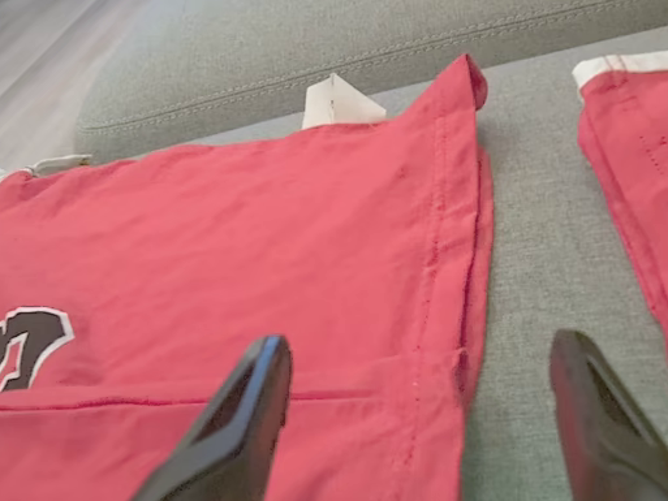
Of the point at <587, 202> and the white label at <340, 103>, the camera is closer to the point at <587, 202>.
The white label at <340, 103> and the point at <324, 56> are 18.5 centimetres apart.
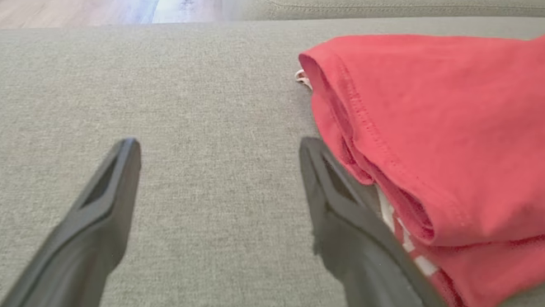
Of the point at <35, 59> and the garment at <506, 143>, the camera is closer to the garment at <506, 143>.
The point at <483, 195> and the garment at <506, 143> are 4.4 centimetres apart.
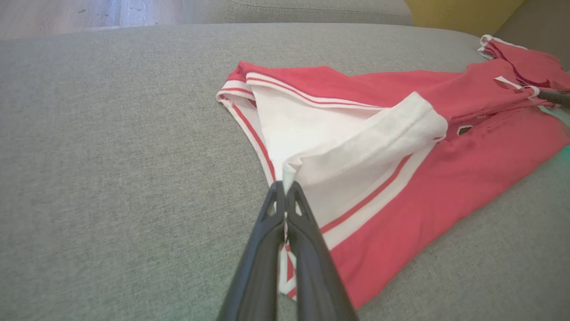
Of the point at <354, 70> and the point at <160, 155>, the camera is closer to the point at <160, 155>.
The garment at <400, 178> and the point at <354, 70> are 14.6 centimetres apart.
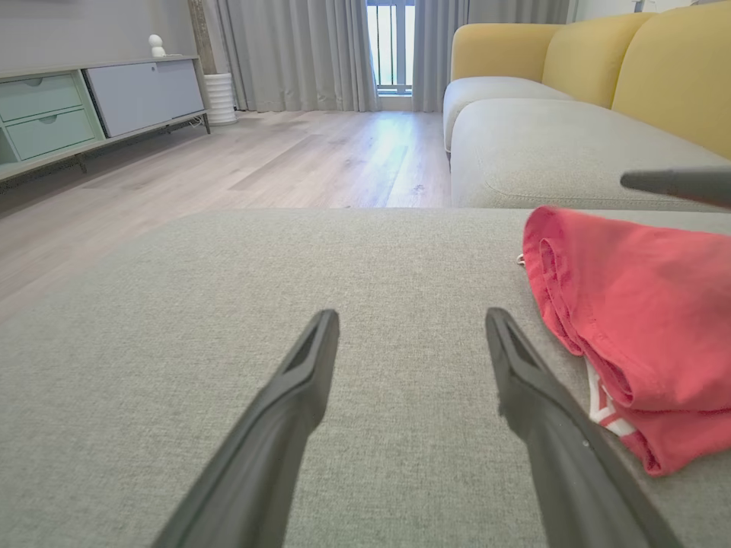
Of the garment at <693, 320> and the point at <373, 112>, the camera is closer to the garment at <693, 320>.
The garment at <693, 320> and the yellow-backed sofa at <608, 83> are 165.2 centimetres apart.
